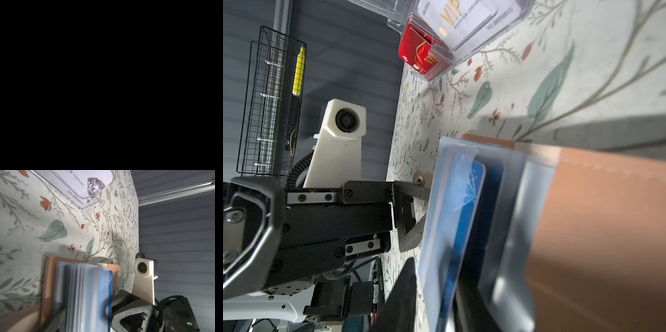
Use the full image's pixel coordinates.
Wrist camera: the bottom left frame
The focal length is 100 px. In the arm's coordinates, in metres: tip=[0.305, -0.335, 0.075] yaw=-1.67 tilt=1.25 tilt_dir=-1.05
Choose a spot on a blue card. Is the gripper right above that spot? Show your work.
Blue card: at (103, 290)
Where the gripper would land: (89, 309)
Error right in the picture ≈ 0.026 m
Error up in the picture ≈ 0.014 m
Picture right, in the arm's axes = (cos(yaw), sin(yaw)) = (cos(-1.67), sin(-1.67)) = (-0.099, -0.995)
Picture up, in the arm's axes = (-sin(yaw), cos(yaw)) = (0.995, -0.099)
Move = error right × picture right + error up × picture up = 0.026 × (-0.099, -0.995) + 0.014 × (0.995, -0.099) = (0.011, -0.027) m
Goal = tip + move = (0.305, -0.335) + (0.011, -0.027) = (0.316, -0.362) m
Distance to move = √(0.011² + (-0.027)²) = 0.029 m
Lined up (within 0.02 m)? 0.029 ≥ 0.02, so no
